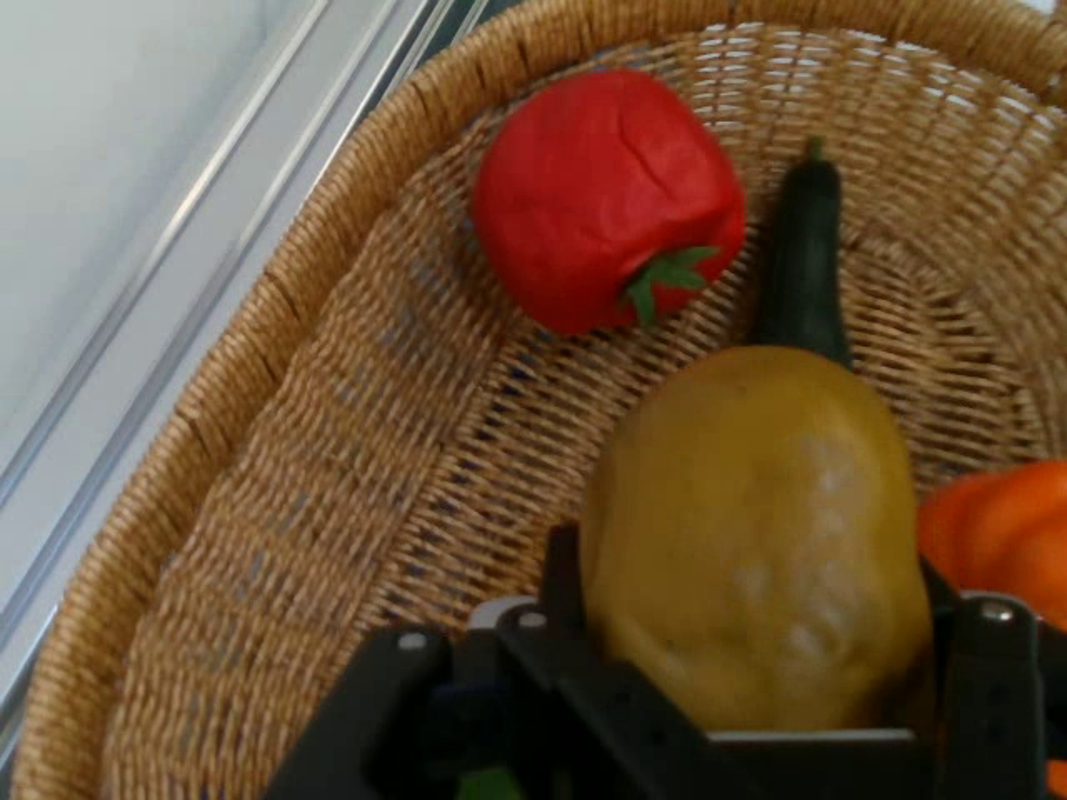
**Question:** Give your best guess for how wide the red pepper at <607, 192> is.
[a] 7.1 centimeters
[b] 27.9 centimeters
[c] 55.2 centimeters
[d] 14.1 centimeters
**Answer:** a

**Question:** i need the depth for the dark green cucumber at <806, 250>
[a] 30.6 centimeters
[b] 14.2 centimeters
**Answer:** a

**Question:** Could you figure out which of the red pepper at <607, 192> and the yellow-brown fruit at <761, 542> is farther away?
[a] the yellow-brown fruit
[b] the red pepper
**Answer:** b

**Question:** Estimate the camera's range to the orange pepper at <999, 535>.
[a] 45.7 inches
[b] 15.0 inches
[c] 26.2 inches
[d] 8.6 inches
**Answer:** d

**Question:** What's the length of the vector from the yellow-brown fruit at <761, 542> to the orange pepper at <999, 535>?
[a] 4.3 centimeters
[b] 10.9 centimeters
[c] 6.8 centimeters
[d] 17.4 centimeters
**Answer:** b

